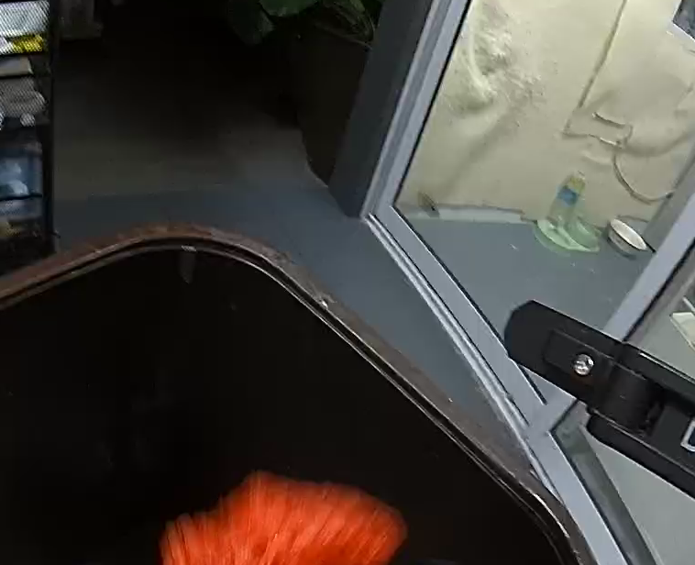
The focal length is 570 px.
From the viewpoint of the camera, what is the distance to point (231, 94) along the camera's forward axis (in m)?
2.360

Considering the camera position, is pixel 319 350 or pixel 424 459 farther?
pixel 319 350

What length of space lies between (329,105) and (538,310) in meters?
1.858

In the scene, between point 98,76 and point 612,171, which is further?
point 98,76

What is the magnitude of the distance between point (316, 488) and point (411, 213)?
142.8 centimetres

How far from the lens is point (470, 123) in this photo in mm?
1581

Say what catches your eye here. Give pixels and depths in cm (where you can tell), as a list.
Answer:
- bin (566, 527): 21.5 cm
- orange cup (277, 559)

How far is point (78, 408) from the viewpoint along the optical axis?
29.2cm

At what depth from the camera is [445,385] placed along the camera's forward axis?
1.237m

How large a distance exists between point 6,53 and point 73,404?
0.379 metres

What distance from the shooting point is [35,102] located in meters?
0.501

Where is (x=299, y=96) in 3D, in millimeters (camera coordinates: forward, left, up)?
(2123, 164, 734)

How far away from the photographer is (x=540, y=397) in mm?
1175

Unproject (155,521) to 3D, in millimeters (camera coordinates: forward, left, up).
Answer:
(431, 164, -202)

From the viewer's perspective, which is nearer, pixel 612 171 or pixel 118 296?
pixel 118 296

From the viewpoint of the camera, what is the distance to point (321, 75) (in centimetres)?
190.2

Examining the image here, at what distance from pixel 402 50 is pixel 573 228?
104.3 cm

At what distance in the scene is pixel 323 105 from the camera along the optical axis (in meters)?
1.940
